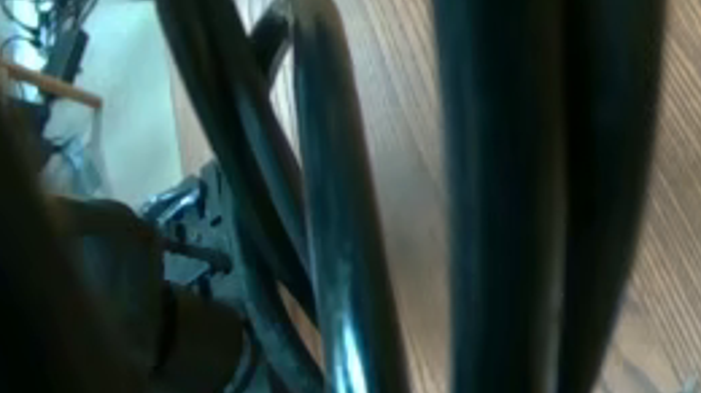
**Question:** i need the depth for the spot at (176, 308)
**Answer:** 47.1 centimeters

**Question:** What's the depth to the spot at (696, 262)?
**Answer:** 40.1 centimeters

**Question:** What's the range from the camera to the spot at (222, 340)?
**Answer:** 49.3 centimeters

